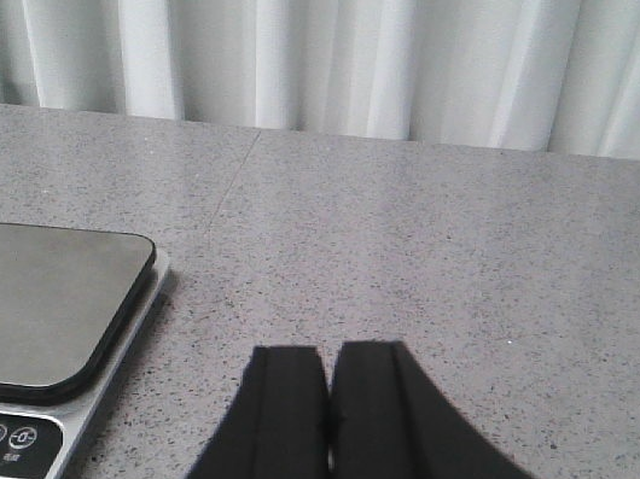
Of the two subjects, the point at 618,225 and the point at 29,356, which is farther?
the point at 618,225

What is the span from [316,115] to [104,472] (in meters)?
0.494

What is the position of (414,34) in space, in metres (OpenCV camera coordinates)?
(0.100, -0.218, 0.630)

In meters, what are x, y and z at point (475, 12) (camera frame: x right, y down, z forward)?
(0.164, -0.241, 0.631)

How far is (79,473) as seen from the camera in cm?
28.9

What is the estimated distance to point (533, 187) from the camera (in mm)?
591

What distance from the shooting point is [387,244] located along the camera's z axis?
0.484 meters

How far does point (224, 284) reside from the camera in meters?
0.425

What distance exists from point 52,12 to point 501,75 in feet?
1.638

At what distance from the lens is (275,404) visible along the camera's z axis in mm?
91

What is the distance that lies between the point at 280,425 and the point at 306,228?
0.416 m

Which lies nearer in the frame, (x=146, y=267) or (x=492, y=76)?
(x=146, y=267)

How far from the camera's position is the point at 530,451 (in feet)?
1.040

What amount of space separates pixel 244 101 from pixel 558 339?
1.477 ft

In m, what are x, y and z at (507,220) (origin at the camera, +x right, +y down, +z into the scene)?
(0.167, -0.017, 0.532)

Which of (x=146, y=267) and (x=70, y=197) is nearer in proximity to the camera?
(x=146, y=267)

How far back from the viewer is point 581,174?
0.627 metres

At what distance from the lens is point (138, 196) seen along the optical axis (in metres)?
0.530

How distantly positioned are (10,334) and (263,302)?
156 millimetres

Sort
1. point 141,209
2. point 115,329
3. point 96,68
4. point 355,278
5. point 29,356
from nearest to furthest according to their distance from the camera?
point 29,356, point 115,329, point 355,278, point 141,209, point 96,68

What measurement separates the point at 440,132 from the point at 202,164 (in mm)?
284

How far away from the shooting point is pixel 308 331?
15.25 inches

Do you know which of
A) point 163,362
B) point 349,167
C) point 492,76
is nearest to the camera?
point 163,362
